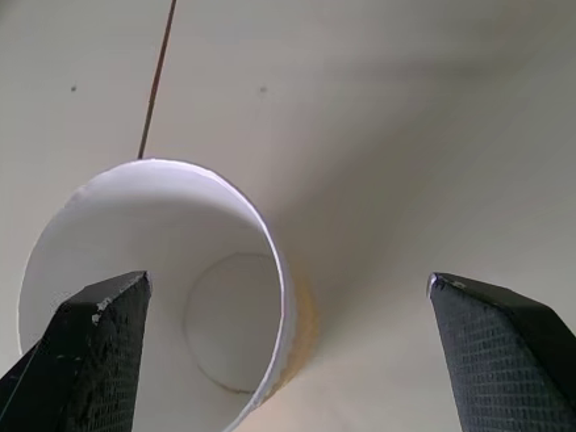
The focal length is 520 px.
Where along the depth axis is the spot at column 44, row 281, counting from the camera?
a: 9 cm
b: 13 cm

b: 13 cm

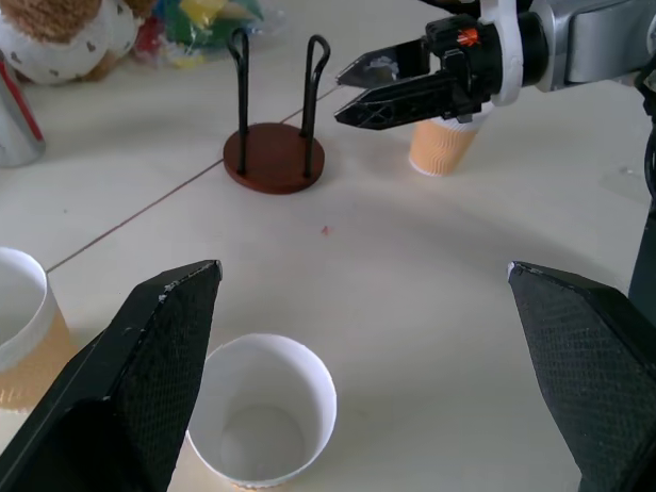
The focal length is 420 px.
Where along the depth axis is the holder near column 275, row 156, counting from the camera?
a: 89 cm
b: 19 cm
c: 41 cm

c: 41 cm

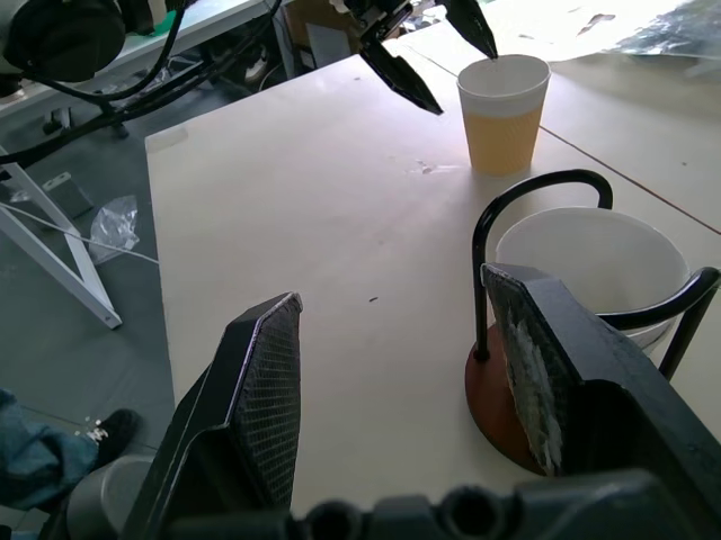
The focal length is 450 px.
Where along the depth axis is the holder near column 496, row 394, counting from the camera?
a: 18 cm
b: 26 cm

b: 26 cm

